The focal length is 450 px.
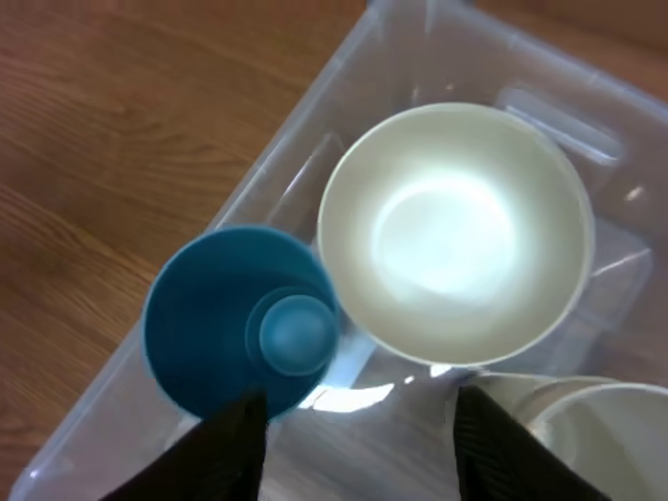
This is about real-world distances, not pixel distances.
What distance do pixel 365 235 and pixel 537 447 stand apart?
0.885ft

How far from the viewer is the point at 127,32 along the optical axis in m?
0.467

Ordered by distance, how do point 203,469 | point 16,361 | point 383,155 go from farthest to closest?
1. point 16,361
2. point 383,155
3. point 203,469

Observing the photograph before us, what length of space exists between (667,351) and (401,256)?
217 millimetres

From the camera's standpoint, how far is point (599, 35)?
39.6cm

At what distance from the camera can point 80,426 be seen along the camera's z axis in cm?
38.2

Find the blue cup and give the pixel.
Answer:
(238, 327)

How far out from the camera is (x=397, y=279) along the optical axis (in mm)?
340

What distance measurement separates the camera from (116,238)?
41.7 centimetres

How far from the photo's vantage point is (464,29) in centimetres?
27.9

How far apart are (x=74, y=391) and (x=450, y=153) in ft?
1.203

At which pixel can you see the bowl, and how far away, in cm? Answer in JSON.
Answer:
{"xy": [452, 228], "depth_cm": 34.3}

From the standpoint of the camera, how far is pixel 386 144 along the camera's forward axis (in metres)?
0.310

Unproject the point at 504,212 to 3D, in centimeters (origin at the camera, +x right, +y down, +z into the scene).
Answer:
(12.8, -2.9, 33.3)

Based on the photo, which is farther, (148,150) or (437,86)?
(148,150)

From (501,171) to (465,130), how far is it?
41mm

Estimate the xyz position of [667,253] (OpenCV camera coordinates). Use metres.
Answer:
(0.267, 0.003, 0.348)

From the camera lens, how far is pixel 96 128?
446 mm

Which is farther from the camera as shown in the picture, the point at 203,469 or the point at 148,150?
the point at 148,150
